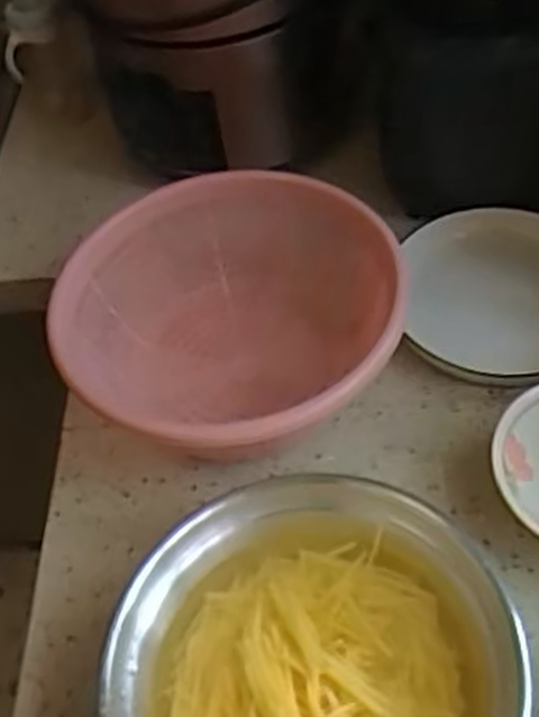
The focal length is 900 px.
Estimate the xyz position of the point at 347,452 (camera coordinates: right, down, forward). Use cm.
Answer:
(6.6, 7.8, 76.4)

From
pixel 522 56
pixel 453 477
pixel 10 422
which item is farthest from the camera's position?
pixel 10 422

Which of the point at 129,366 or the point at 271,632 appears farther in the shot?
the point at 129,366

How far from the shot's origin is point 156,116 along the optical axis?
924 mm

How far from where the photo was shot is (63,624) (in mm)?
695

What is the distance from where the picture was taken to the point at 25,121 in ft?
3.380

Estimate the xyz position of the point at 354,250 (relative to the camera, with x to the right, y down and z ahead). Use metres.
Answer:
(0.078, -0.100, 0.824)

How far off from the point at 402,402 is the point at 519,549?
6.19 inches

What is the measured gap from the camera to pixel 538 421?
720 millimetres

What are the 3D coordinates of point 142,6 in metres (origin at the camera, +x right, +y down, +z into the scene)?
(-0.118, -0.326, 0.811)

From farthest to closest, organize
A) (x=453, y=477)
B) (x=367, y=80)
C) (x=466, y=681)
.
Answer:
(x=367, y=80)
(x=453, y=477)
(x=466, y=681)

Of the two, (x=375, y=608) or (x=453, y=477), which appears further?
(x=453, y=477)

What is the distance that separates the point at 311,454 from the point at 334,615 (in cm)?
15.8

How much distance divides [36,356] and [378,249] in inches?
23.35

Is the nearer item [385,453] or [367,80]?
[385,453]

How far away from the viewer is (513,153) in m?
0.960

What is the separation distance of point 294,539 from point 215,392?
190mm

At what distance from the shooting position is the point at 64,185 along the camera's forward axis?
3.400 feet

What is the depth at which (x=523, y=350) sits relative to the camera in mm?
814

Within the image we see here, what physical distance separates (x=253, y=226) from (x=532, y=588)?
39.8cm

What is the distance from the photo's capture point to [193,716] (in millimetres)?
597

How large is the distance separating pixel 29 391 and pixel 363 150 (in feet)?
1.923

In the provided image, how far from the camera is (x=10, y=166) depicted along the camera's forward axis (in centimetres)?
104.4
